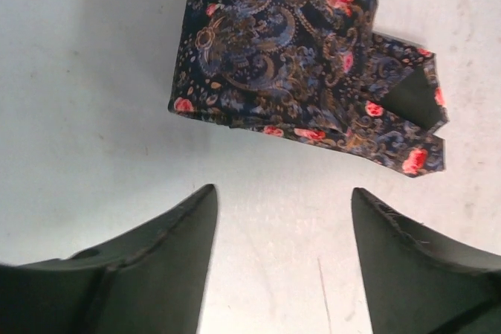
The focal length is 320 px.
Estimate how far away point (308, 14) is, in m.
0.112
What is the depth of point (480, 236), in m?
0.287
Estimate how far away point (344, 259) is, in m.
0.221
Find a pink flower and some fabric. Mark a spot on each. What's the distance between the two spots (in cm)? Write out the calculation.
Pink flower: pixel (414, 163), depth ≈ 21.8 cm
Fabric: pixel (289, 73), depth ≈ 11.0 cm
Offset in the image plane ≈ 9.2 cm
Depth offset = 21.8 - 11.0 = 10.8 cm
Total distance = sqrt(offset in the image plane^2 + depth offset^2) = sqrt(9.2^2 + 10.8^2) = 14.2 cm
